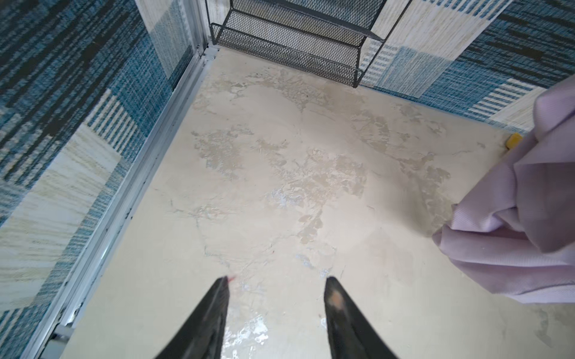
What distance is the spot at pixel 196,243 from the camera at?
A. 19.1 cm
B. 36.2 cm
B
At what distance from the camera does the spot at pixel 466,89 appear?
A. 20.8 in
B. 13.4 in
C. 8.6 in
A
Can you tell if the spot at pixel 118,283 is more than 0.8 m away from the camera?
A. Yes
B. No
B
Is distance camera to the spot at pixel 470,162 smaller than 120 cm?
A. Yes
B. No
A
